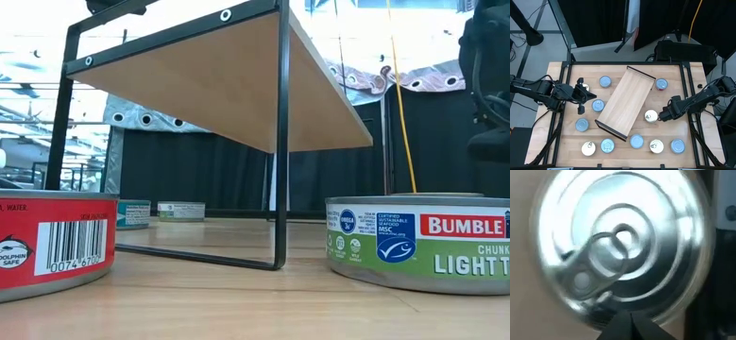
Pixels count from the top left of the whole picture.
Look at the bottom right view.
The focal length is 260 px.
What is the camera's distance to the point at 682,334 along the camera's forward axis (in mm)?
170

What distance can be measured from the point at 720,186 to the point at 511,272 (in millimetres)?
128

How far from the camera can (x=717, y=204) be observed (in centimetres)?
15.8

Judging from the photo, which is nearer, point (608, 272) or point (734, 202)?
point (608, 272)

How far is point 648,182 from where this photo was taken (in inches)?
4.83

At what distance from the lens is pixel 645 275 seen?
0.122 m

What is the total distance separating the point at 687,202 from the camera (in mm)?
125

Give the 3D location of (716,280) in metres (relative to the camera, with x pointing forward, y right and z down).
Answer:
(0.152, 0.053, 0.015)

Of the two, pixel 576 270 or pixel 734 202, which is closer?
pixel 576 270

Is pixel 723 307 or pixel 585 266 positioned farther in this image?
pixel 723 307

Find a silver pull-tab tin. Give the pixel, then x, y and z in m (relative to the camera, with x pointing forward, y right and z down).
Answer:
(620,254), at (0.120, -0.001, 0.000)

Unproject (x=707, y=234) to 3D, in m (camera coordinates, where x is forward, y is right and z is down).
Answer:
(0.127, 0.039, -0.009)

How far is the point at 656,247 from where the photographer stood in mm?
123

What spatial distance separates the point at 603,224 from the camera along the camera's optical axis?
0.391ft

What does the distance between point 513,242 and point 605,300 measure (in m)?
0.059

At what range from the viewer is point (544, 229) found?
0.113 metres

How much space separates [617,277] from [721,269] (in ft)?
0.213

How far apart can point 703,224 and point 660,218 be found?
0.067ft
